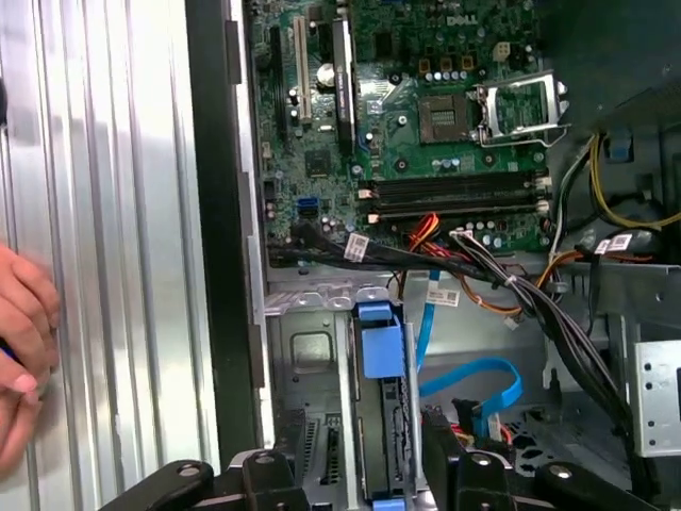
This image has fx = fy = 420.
I'm wondering how far pixel (353,256) is from pixel (487,484). Give it in cm. A rough figure will do. Approx. 21cm
Estimate depth: pixel (219,131). Give it in cm. A rough figure will do. Approx. 20cm
is pixel (45,186) nearer to camera compared to pixel (487,484)
Reply YES or NO. NO
Depth of pixel (27,92) from the viewer? Give it in cm. A rough figure will do. Approx. 38cm
